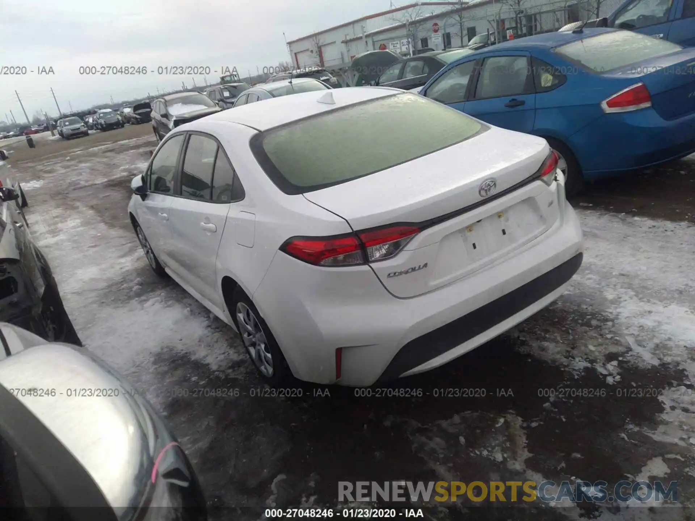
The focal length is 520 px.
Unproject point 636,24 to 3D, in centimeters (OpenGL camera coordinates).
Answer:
(460, 377, -834)

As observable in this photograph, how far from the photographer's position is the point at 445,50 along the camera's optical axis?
41.4 feet

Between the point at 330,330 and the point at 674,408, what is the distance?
1704mm

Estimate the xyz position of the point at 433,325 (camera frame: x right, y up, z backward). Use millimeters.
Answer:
(390, -298, -2387)

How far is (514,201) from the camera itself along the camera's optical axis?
259 centimetres

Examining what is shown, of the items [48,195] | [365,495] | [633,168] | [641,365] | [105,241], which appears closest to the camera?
[365,495]

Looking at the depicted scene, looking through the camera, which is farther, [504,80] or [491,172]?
[504,80]

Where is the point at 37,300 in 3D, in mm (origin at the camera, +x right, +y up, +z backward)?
(-1884, -246, -3184)

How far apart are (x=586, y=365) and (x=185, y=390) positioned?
244 centimetres

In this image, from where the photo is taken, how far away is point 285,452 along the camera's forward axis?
2.69 metres

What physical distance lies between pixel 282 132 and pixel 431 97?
13.6ft

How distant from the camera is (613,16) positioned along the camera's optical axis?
890 cm

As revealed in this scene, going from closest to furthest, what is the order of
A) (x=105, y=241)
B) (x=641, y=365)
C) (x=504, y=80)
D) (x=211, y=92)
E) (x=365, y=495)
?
(x=365, y=495) < (x=641, y=365) < (x=504, y=80) < (x=105, y=241) < (x=211, y=92)

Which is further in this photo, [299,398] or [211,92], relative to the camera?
[211,92]

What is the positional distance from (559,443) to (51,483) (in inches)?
82.5

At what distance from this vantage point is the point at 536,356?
307 cm

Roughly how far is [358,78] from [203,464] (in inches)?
515

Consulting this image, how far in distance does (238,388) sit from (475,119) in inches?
90.8

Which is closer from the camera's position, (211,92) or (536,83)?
(536,83)

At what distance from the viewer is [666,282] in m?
3.51

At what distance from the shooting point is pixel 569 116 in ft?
15.8

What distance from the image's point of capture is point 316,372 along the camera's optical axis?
2.57 metres

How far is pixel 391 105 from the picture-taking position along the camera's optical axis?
3420mm
